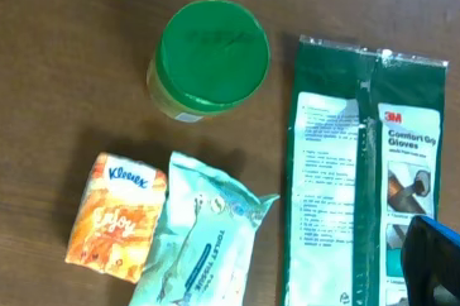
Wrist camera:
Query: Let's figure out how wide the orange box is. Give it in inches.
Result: 2
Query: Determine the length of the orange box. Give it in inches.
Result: 3
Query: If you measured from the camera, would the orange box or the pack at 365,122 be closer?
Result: orange box
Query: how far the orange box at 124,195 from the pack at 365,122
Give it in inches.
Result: 8
